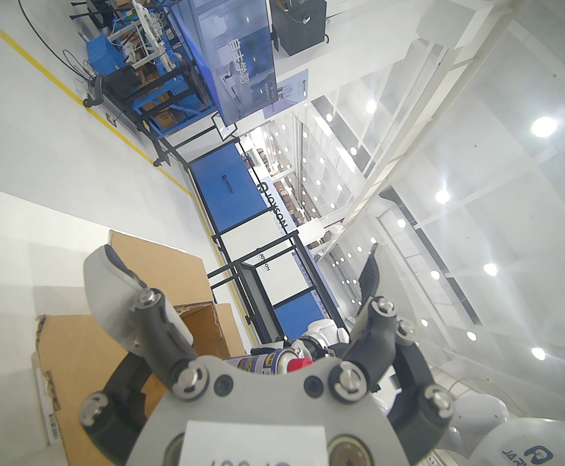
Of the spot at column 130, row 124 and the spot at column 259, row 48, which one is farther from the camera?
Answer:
The spot at column 130, row 124
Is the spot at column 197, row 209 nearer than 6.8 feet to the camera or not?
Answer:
No
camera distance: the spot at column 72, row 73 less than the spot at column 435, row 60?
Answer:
Yes
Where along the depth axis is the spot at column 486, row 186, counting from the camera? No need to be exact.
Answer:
Around 13 feet
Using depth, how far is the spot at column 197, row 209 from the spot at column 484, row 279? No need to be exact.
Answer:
Around 20 feet
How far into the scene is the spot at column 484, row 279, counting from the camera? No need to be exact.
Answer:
Around 14 feet
